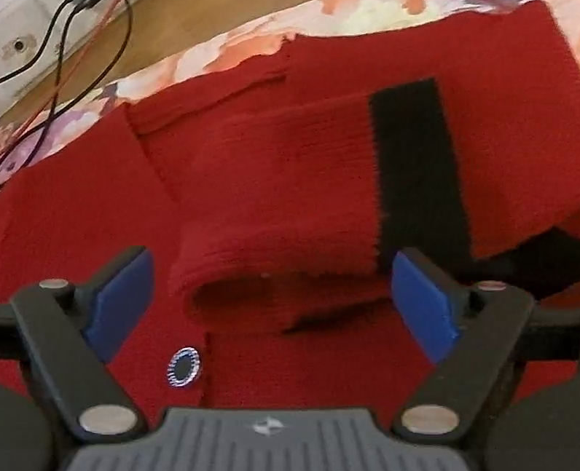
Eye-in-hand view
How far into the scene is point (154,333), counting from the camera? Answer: 11.2in
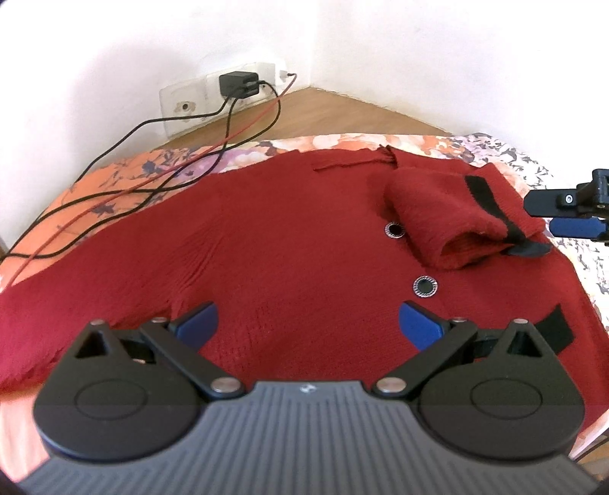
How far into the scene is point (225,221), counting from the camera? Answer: 10.6in
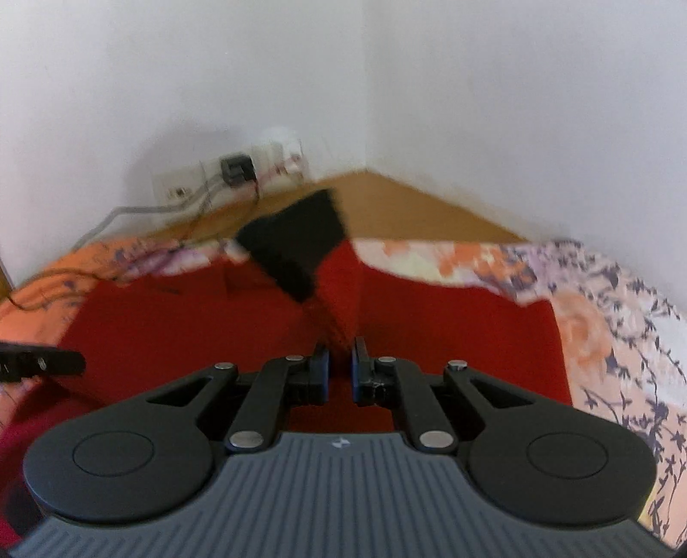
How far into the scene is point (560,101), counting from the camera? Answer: 11.1in
